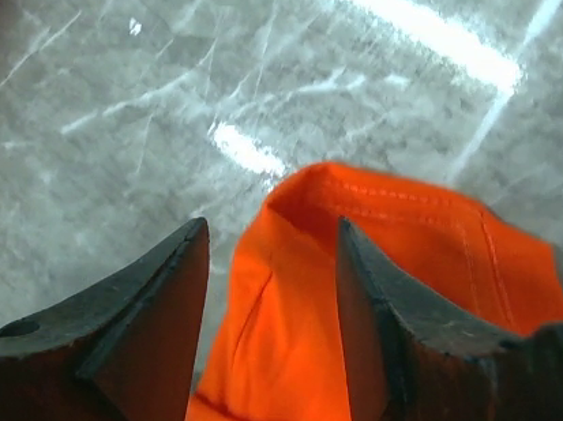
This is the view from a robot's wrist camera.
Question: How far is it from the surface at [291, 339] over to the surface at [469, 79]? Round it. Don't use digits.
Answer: Eleven centimetres

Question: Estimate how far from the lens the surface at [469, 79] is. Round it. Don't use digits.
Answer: Seventeen centimetres

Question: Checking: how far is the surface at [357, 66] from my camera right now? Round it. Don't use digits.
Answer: Nineteen centimetres

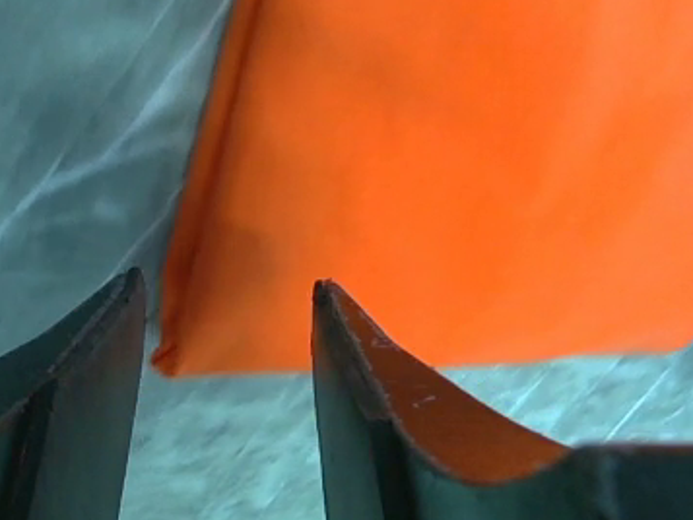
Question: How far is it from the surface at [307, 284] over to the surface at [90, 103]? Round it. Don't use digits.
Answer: Seven centimetres

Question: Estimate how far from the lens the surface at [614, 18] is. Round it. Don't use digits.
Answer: Twenty-two centimetres

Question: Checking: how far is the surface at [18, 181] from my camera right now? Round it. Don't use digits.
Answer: Sixteen centimetres

